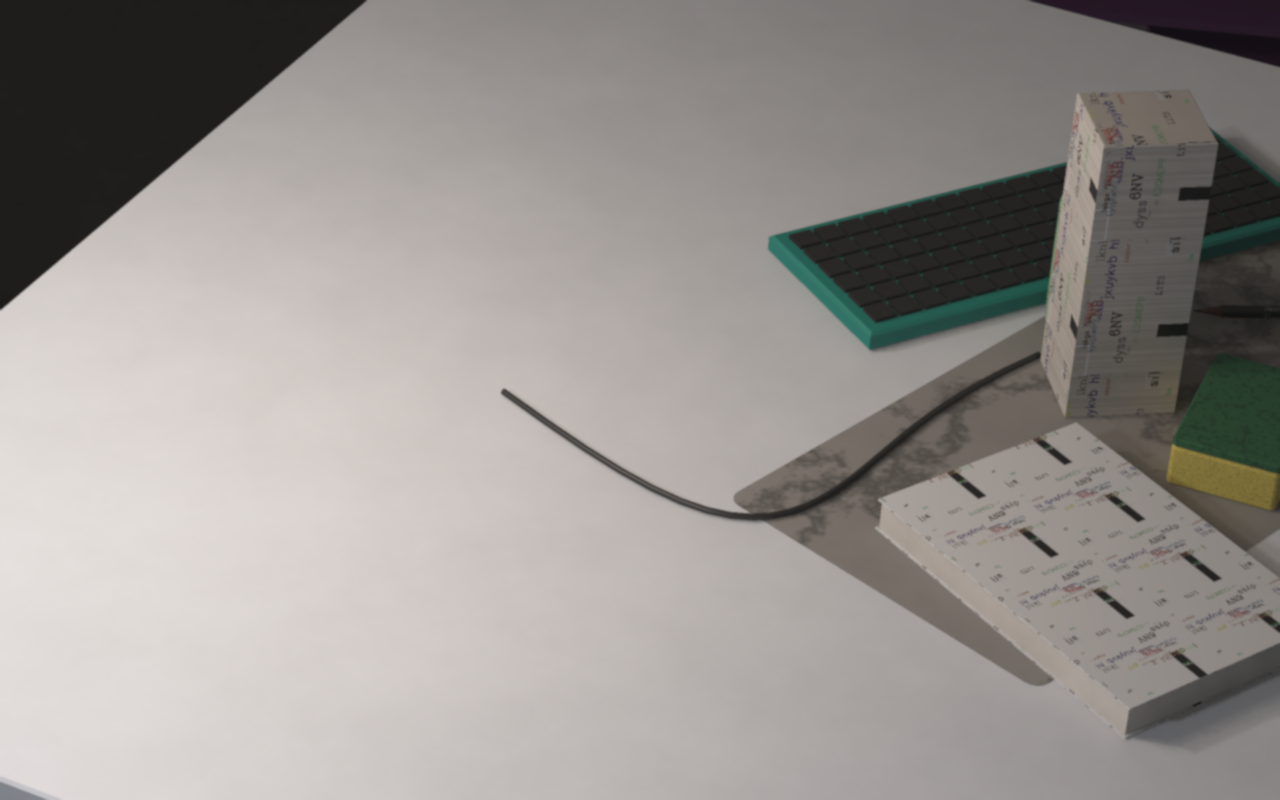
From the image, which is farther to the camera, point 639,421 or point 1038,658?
point 639,421

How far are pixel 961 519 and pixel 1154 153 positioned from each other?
248 millimetres

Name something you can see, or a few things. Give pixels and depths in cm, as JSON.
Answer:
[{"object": "keyboard", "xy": [983, 249], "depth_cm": 239.0}]

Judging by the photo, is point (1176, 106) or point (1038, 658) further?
point (1176, 106)

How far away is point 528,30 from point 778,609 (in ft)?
2.265

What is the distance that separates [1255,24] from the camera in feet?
12.231

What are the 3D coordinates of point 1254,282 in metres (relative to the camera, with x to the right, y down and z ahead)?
(0.408, -0.078, 2.405)

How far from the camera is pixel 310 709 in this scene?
199.7 cm

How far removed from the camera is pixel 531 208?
2.437 metres

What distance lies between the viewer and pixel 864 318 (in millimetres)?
2320

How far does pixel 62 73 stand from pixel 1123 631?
8.413ft

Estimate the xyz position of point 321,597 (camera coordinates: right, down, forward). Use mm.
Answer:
(-183, 113, 2079)

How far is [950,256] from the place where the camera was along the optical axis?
2.381 metres

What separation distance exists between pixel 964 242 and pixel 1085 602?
0.394m

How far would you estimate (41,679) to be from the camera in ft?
6.583

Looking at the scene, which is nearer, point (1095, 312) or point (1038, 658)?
point (1038, 658)

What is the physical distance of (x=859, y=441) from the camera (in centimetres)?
223.2

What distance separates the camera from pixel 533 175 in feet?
8.110
